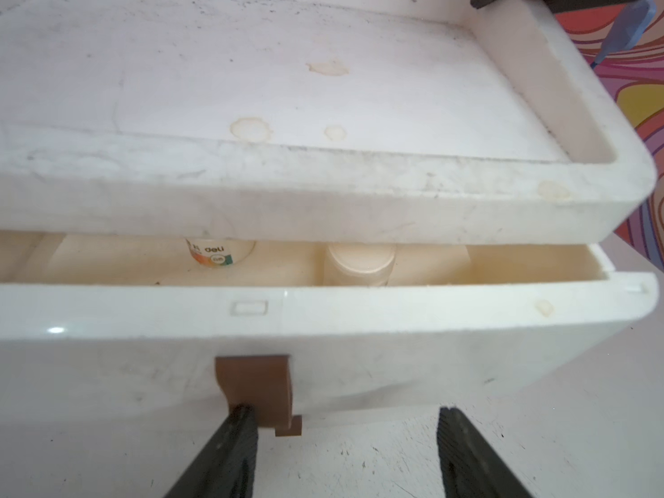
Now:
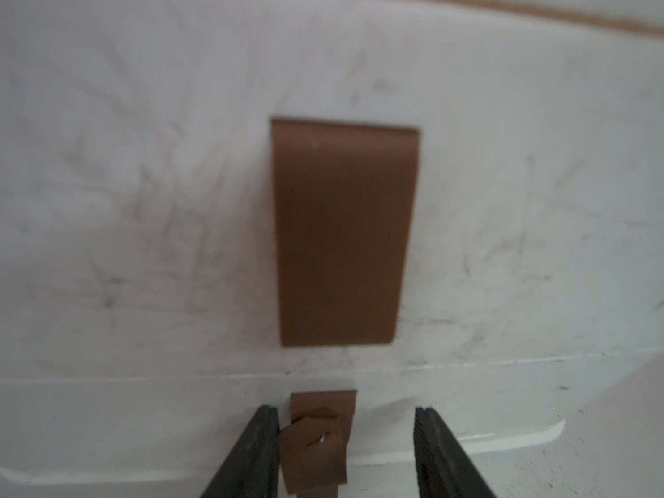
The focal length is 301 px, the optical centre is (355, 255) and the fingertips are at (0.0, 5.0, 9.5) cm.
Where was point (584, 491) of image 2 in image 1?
[486, 421]
